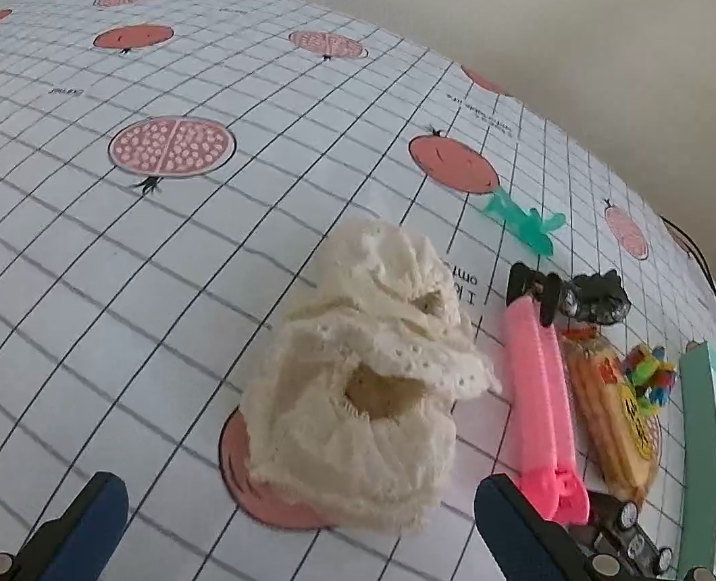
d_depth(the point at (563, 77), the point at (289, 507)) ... 29.9 cm.
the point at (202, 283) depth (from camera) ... 16.4 cm.
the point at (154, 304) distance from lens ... 15.2 cm.
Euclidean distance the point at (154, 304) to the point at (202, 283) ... 2.2 cm.
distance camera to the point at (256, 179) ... 20.7 cm.
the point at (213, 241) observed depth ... 17.7 cm.
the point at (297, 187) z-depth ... 21.2 cm.
